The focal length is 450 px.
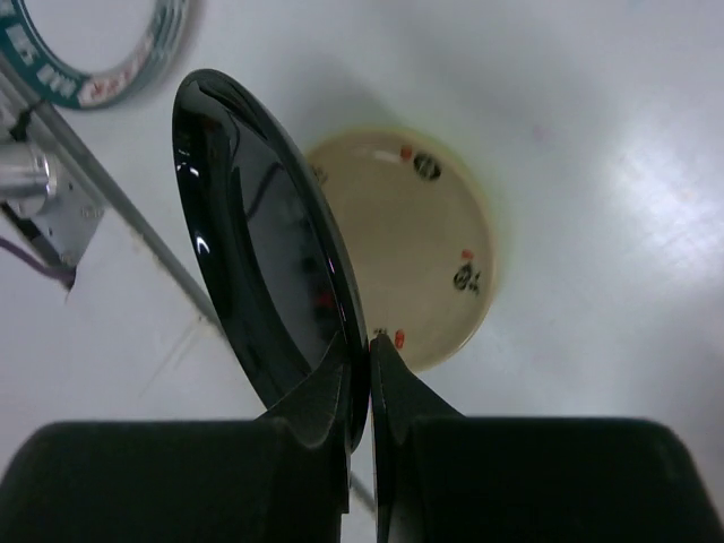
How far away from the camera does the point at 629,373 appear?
0.796 ft

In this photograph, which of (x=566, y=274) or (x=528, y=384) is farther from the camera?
(x=528, y=384)

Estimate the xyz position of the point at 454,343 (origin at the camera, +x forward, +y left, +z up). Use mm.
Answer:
(266, -52, -41)

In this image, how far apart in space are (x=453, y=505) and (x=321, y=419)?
5.1cm

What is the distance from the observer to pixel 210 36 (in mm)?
291

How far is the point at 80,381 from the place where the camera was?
1.486ft

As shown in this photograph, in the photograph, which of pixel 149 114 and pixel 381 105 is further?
pixel 149 114

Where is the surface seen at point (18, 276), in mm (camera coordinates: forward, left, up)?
(453, 360, -2)

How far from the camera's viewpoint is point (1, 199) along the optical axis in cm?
37.3

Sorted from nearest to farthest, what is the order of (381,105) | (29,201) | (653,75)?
(653,75) → (381,105) → (29,201)

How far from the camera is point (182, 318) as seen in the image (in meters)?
0.367

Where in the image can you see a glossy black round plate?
(261, 260)

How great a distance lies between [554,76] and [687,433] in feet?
0.666

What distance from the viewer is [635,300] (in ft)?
0.762

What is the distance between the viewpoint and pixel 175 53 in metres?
0.307

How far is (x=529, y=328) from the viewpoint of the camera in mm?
259

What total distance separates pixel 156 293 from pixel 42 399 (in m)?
0.253

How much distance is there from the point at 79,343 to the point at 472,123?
423mm
